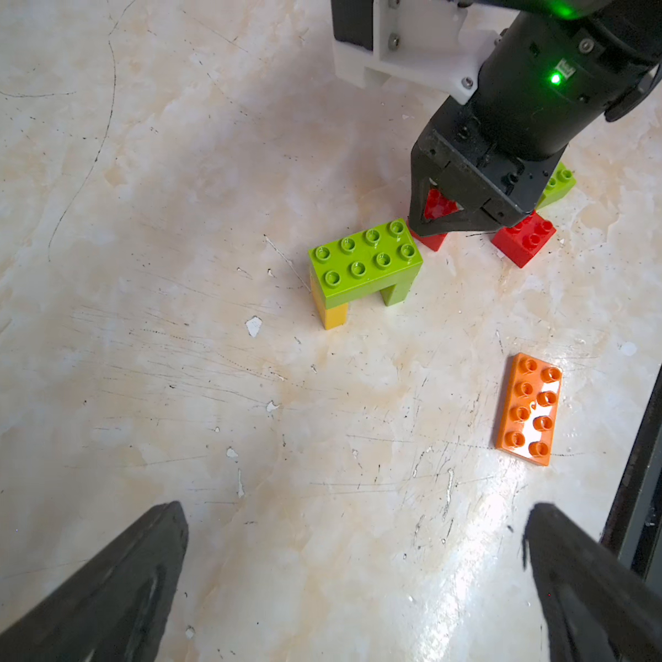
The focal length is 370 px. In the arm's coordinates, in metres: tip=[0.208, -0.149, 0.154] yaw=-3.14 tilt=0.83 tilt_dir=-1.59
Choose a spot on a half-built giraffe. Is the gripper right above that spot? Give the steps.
Half-built giraffe: at (366, 257)
Where the gripper would land: (341, 492)
Offset right in the image ≈ 0.013 m
Offset up in the image ≈ 0.123 m
Image right, in the arm's axes = (cos(yaw), sin(yaw)) = (cos(-3.14), sin(-3.14)) = (-1.000, -0.002)
Image up, in the arm's axes = (-sin(yaw), cos(yaw)) = (0.002, -1.000)
Move = offset right * image right + offset up * image up = 0.013 * (-1.000, -0.002) + 0.123 * (0.002, -1.000) = (-0.013, -0.123) m
Goal = tip + move = (0.208, -0.149) + (-0.013, -0.123) = (0.195, -0.272) m
Length of the move = sqrt((-0.013)^2 + (-0.123)^2) = 0.124 m
Lined up (within 0.02 m)? 0.124 >= 0.02, so no
